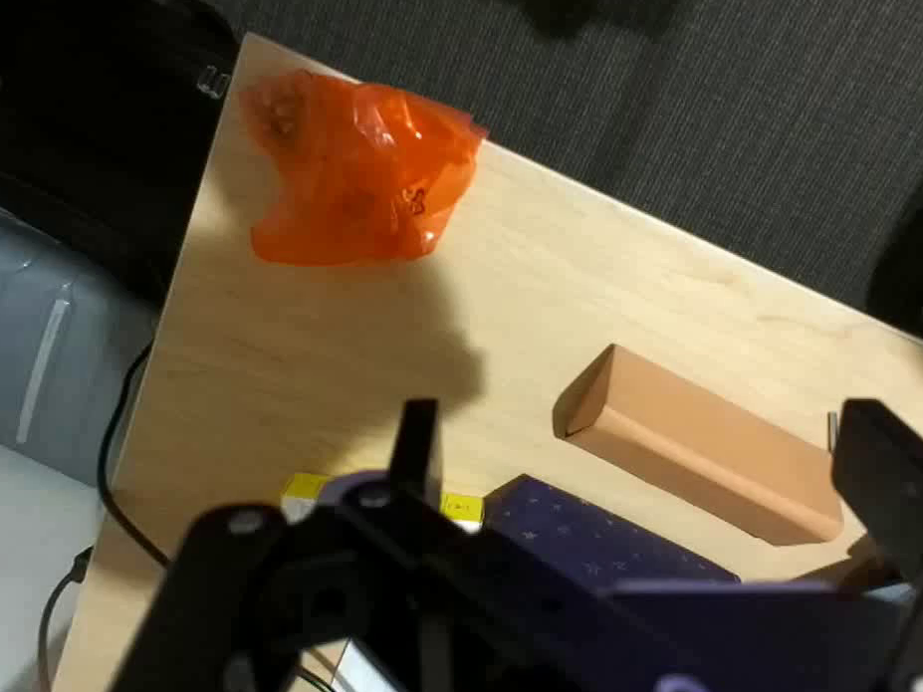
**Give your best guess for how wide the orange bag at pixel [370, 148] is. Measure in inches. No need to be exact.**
5 in, roughly.

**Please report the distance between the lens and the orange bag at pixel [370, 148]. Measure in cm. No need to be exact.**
Approximately 42 cm.

